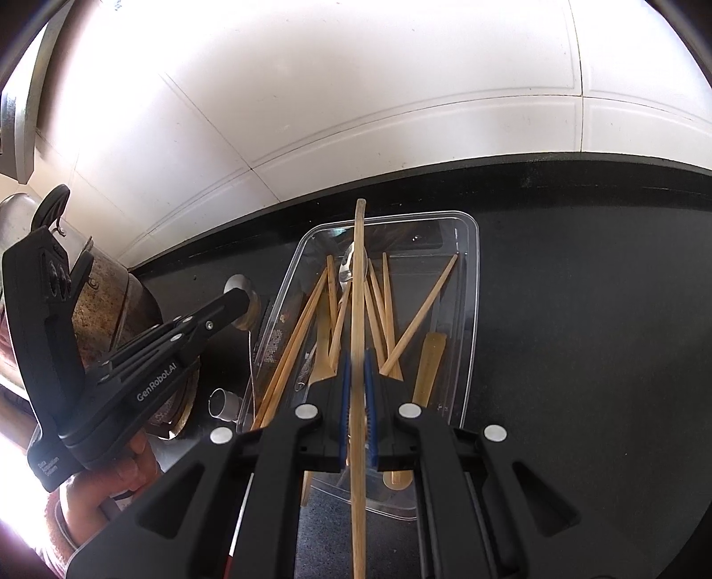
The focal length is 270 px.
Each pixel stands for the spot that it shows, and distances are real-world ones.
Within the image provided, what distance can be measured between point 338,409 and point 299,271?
0.779 feet

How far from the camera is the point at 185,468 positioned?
5.2 centimetres

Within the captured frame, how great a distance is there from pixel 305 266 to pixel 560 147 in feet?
1.089

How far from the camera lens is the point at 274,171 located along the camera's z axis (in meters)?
0.349

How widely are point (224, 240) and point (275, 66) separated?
34.1 centimetres

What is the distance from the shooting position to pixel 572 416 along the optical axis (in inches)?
4.83

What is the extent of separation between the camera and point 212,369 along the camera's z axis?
340 millimetres

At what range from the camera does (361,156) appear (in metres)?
0.306

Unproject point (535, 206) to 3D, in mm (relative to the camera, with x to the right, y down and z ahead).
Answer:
(168, -82, 208)

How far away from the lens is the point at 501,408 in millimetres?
151

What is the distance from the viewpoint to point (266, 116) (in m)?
0.268

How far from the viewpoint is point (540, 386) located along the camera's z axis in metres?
0.144

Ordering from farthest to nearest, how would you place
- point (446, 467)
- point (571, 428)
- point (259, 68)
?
point (259, 68) > point (571, 428) > point (446, 467)

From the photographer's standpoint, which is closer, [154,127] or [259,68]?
[259,68]

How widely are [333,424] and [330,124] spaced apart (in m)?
0.305

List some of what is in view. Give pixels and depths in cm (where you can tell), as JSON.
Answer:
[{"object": "black counter", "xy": [578, 311], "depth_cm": 15.2}, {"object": "single chopstick", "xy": [358, 276]}]

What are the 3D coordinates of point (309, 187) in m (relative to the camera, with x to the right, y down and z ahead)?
(-0.063, -0.150, 0.363)

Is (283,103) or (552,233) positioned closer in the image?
(552,233)
